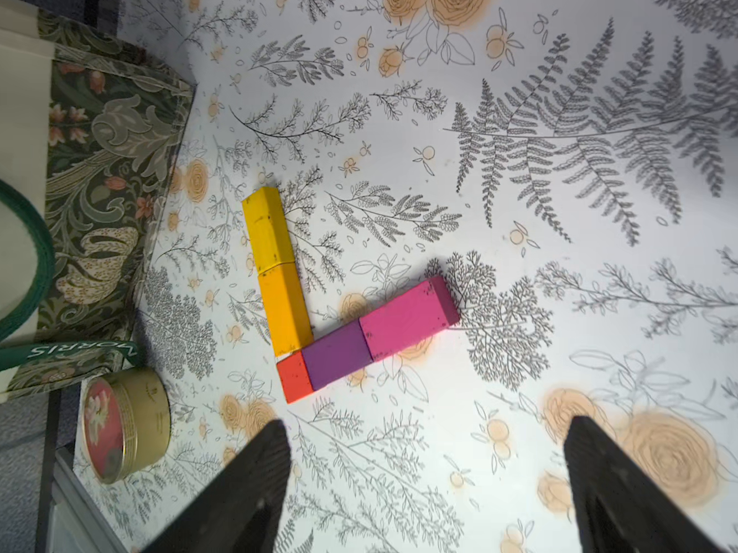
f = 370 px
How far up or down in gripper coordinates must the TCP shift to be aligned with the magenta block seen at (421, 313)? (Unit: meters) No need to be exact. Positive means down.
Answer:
0.05
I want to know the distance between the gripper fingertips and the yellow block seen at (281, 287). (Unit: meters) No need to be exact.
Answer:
0.21
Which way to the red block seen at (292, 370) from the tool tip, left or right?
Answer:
left
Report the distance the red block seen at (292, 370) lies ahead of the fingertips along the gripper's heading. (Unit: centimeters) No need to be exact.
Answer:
14
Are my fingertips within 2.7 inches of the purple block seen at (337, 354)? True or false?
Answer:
false
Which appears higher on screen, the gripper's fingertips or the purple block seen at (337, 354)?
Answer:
the purple block seen at (337, 354)
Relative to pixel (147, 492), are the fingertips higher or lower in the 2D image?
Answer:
higher
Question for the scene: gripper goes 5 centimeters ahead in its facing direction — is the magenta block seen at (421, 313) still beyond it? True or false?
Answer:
true
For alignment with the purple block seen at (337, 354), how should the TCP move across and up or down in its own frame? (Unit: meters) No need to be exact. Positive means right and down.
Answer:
(-0.06, 0.09)
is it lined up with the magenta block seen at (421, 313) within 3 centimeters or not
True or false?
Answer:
false
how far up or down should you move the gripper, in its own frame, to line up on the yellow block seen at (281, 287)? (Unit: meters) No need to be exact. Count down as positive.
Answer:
0.07
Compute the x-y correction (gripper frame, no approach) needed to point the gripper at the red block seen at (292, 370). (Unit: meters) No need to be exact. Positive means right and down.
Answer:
(-0.10, 0.12)
